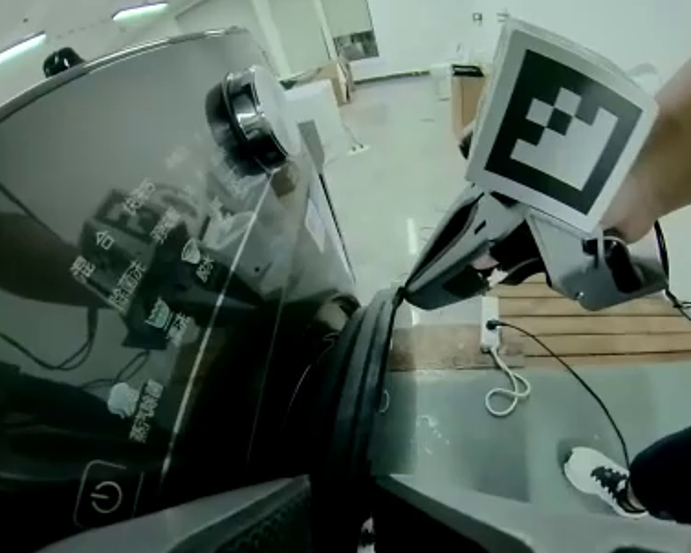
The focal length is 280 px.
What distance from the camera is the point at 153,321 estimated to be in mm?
73

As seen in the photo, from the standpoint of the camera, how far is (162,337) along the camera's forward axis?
0.245 ft

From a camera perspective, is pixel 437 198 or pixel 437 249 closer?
pixel 437 249

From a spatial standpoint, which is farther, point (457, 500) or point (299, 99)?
point (299, 99)

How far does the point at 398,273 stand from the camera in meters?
1.501

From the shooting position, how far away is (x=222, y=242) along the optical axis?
0.115 metres

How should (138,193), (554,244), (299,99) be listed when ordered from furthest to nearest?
(299,99) → (554,244) → (138,193)

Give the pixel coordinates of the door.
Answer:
(360, 374)

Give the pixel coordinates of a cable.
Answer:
(514,374)

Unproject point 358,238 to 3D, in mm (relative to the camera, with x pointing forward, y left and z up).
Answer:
(1778, -81, 238)

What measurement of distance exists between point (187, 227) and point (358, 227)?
1796 millimetres

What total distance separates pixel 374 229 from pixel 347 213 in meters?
0.299

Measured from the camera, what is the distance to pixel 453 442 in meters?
0.637

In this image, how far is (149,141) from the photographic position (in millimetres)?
85

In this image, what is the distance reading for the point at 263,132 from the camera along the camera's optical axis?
145 millimetres

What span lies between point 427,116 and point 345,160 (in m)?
1.313

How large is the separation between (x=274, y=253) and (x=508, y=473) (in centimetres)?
79.3

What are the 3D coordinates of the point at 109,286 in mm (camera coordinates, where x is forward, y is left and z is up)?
(62, 64, 1)

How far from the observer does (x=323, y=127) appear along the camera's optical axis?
2992 mm
